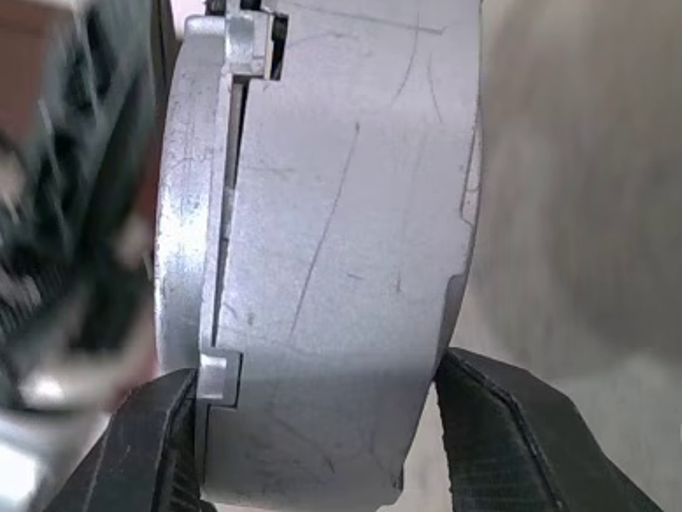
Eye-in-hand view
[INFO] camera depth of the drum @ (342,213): 3.4 in
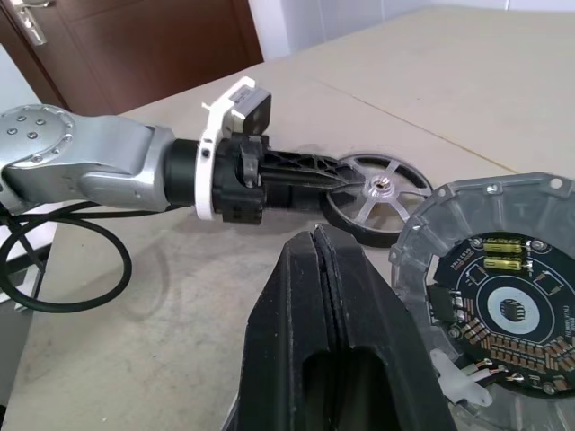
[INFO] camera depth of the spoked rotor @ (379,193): 10.4 in
